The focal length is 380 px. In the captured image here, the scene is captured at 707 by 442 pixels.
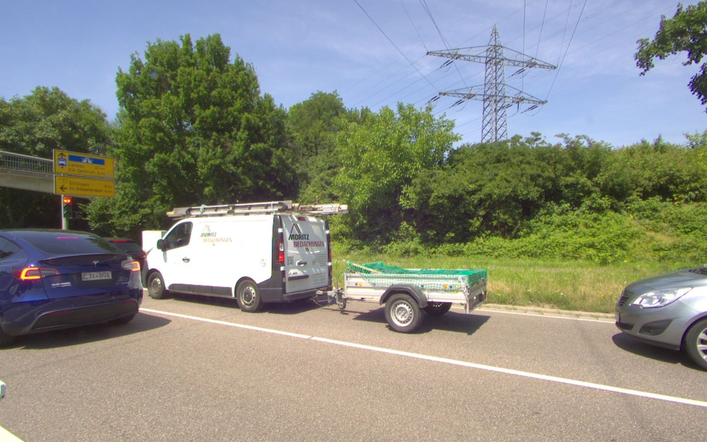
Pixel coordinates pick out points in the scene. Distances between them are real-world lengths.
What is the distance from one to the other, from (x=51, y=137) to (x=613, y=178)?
3892 centimetres

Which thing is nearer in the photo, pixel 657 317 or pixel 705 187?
pixel 657 317

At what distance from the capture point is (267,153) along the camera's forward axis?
86.7 ft

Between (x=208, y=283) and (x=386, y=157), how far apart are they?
13209mm

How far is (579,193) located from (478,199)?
15.3 ft

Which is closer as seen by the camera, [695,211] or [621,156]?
[695,211]

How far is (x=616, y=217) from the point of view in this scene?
16.7 meters

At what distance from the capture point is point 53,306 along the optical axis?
494cm

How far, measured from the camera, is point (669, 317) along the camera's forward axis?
449 cm

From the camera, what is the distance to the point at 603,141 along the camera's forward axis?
59.1ft

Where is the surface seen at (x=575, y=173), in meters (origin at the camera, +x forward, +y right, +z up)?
(18.38, 10.46, 2.13)

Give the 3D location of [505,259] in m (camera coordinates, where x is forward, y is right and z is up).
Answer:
(15.80, 6.22, -1.51)

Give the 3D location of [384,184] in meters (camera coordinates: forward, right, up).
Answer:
(18.84, 1.50, 1.72)

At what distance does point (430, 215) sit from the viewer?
18978 mm

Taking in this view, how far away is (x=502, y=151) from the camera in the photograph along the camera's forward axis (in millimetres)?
22250

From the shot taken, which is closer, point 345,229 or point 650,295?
point 650,295

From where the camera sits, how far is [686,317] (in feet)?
14.4

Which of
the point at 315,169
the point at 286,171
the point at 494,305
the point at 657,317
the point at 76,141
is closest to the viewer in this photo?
the point at 657,317

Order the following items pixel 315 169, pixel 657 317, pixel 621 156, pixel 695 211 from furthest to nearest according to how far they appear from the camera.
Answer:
1. pixel 315 169
2. pixel 621 156
3. pixel 695 211
4. pixel 657 317

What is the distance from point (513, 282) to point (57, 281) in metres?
8.82

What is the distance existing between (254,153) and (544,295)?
19.8 m

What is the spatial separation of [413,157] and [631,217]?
1004 centimetres

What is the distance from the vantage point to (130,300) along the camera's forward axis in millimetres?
5870
